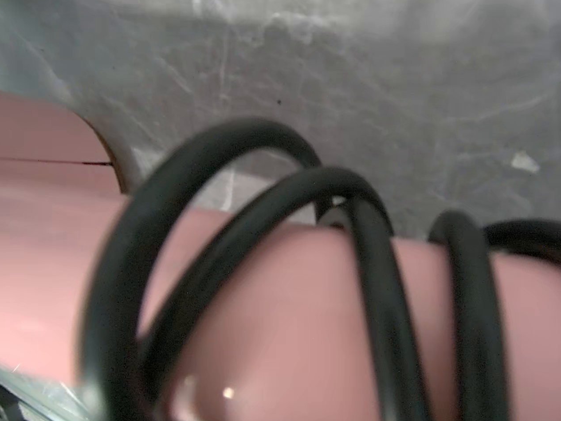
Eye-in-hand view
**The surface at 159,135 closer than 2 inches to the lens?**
no

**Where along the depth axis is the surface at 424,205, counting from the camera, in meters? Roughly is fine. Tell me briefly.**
The surface at 424,205 is at a depth of 0.08 meters.

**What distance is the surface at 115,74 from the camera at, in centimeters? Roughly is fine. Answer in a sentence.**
The distance between the lens and the surface at 115,74 is 12 centimeters.

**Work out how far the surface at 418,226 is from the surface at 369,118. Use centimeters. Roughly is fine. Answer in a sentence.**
The direct distance between the surface at 418,226 and the surface at 369,118 works out to 3 centimeters.

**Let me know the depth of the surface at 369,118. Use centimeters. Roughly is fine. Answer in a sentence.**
The surface at 369,118 appears at a camera distance of 8 centimeters.

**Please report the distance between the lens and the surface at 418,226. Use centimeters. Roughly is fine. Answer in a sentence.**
The surface at 418,226 lies at roughly 8 centimeters from the camera.

